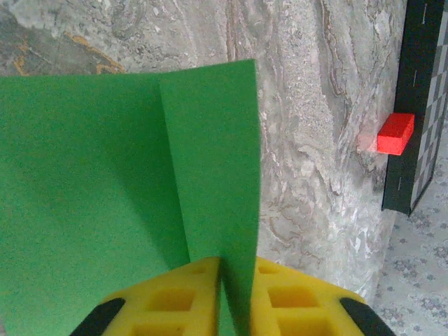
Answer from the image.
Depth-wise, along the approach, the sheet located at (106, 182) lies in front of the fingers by 2.3 cm.
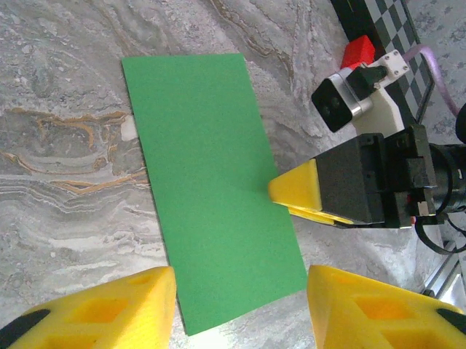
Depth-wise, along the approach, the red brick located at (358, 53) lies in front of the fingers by 35.4 cm.
